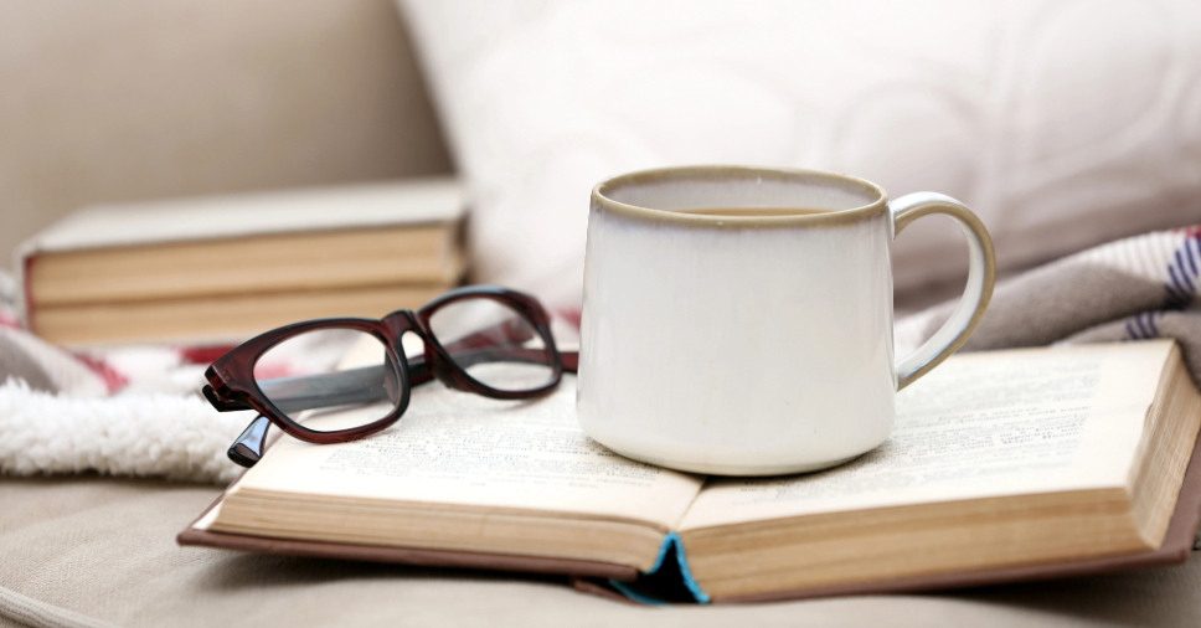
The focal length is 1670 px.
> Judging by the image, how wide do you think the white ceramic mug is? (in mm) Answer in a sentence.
It measures about 118 millimetres.
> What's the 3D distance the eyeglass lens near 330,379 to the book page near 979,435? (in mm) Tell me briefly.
Best guess: 203 millimetres.
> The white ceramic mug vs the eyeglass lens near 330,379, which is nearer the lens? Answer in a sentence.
The closer one is the white ceramic mug.
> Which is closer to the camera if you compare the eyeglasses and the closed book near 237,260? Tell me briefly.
Going with the eyeglasses.
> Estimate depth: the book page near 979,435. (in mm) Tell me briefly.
Roughly 490 millimetres from the viewpoint.
